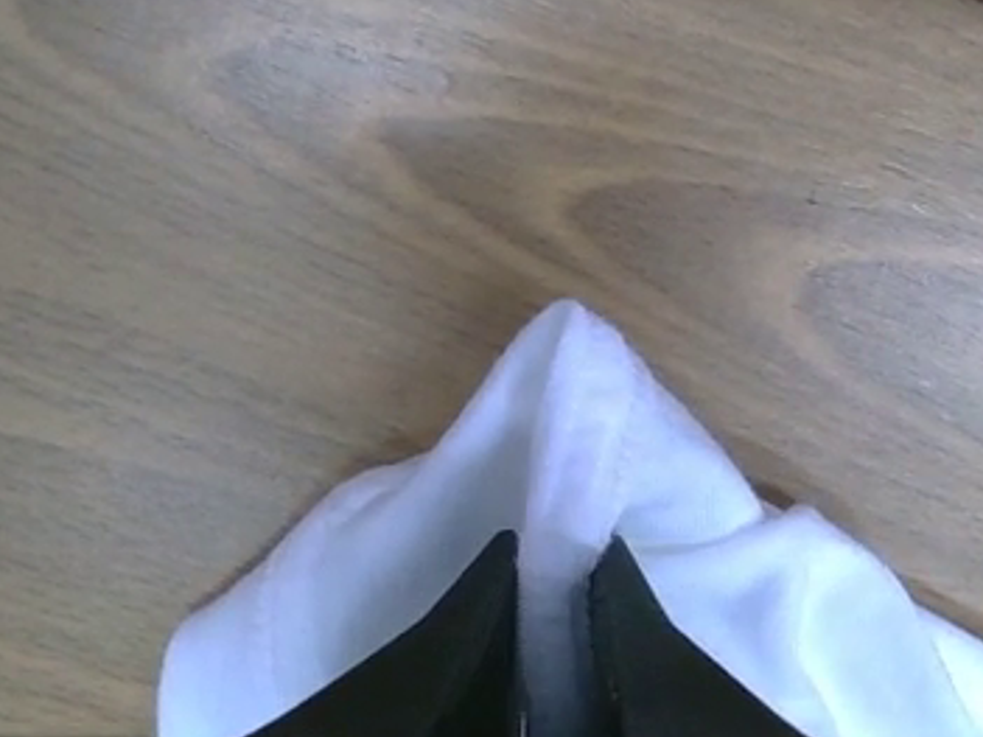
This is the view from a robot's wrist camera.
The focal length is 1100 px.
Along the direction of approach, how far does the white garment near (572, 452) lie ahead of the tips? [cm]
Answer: About 1.3 centimeters along the axis.
